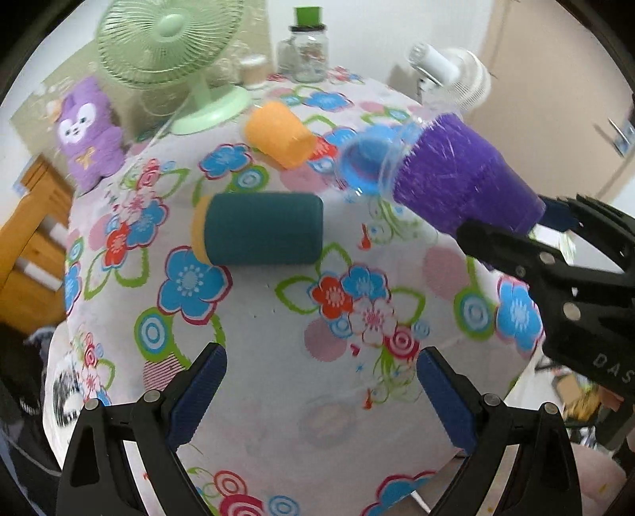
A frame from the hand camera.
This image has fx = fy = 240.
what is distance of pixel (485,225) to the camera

9.1 centimetres, roughly.

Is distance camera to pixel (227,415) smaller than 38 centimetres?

yes

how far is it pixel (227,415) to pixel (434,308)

Best guess: 20.7 centimetres.

